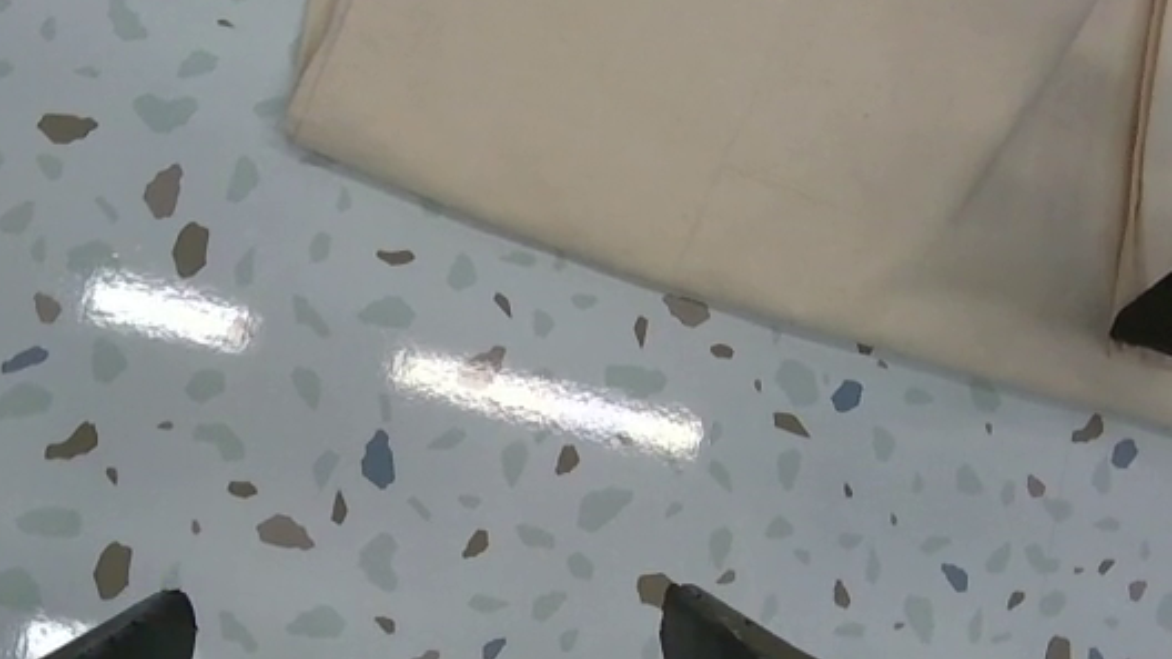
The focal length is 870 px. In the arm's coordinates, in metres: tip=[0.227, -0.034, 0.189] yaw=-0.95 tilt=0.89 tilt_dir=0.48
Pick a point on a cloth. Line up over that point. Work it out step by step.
Cloth: pixel (840, 127)
Going straight down, the gripper lands at: (362, 538)
Gap right in the picture ≈ 0.183 m
Gap up in the picture ≈ 0.162 m
Picture right, in the arm's axes = (cos(yaw), sin(yaw)) = (cos(-0.95), sin(-0.95)) = (0.582, -0.813)
Picture up, in the arm's axes = (-sin(yaw), cos(yaw)) = (0.813, 0.582)
Move = gap right × picture right + gap up × picture up = 0.183 × (0.582, -0.813) + 0.162 × (0.813, 0.582) = (0.238, -0.054) m
Target = tip + move = (0.227, -0.034) + (0.238, -0.054) = (0.465, -0.088) m
Distance to move = √(0.238² + (-0.054)²) = 0.244 m
Lined up before moving (within 0.02 m)? 0.244 ≥ 0.02, so no
